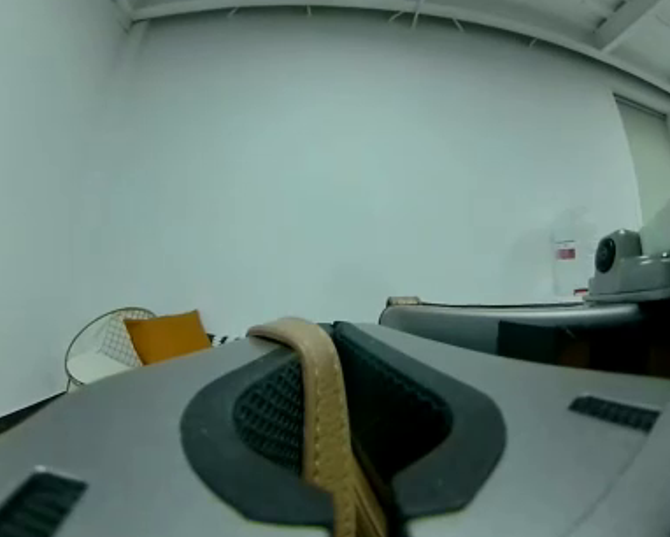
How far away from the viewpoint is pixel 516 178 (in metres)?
1.555

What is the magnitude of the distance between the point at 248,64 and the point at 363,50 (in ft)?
2.824

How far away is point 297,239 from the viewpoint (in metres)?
1.505

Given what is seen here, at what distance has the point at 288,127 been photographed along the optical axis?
58.24 inches

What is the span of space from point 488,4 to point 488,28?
0.861ft

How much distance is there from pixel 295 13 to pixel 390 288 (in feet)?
7.136

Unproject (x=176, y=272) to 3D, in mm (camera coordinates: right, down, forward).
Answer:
(-938, 62, 1471)

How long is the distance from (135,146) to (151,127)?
0.568ft

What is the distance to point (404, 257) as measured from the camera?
1.535m

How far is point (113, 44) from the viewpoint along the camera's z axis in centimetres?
117.5

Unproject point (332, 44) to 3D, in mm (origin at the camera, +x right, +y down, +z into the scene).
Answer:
(-19, -1590, 1463)

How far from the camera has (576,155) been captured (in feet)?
5.153

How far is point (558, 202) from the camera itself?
1.573 m

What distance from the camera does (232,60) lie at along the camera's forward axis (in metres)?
1.433

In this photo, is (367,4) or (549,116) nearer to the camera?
(367,4)
